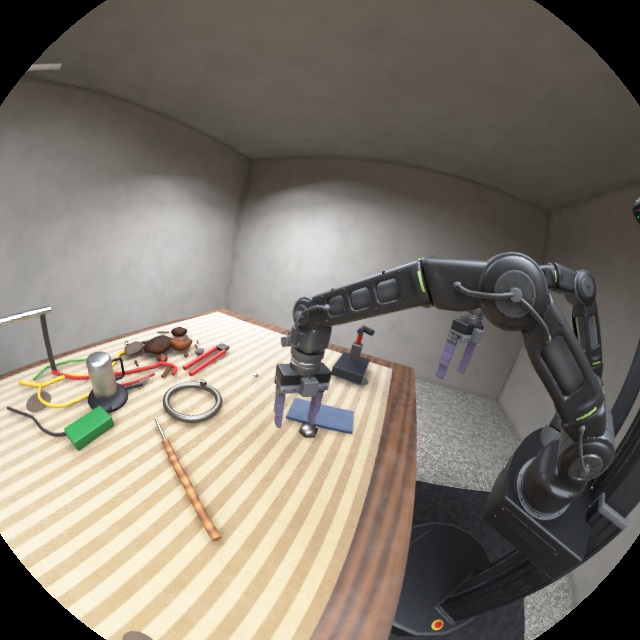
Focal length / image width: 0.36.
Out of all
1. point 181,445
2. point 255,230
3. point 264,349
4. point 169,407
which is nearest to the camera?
point 181,445

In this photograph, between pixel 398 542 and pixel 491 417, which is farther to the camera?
pixel 491 417

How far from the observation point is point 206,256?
2.82 metres

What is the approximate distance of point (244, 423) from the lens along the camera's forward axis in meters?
0.62

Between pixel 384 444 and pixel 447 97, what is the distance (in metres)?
2.05

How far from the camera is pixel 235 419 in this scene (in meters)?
0.63

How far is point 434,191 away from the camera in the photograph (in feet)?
7.25

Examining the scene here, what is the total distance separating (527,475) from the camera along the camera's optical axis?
0.24 meters

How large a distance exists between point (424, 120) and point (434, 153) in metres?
0.59

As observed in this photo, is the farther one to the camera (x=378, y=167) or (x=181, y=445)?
(x=378, y=167)

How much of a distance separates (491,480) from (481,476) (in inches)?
4.05

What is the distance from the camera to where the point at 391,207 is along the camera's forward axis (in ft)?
8.00

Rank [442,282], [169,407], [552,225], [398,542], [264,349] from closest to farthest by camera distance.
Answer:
[442,282] → [398,542] → [169,407] → [264,349] → [552,225]

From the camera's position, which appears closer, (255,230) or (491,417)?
(491,417)

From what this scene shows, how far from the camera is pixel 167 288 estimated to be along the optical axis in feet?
7.73

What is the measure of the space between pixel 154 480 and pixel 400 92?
90.66 inches

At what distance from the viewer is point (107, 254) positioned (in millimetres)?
1491

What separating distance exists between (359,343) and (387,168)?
2438 millimetres

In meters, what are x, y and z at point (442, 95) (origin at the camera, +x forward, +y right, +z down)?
(0.886, 0.838, -1.536)

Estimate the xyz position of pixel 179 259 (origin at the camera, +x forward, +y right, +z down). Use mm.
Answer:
(2406, -1713, -737)

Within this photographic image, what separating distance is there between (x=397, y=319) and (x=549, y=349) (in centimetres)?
259.2

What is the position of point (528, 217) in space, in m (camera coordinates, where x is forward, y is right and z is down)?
(1.820, 2.550, -1.254)

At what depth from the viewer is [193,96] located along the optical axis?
115.3 cm
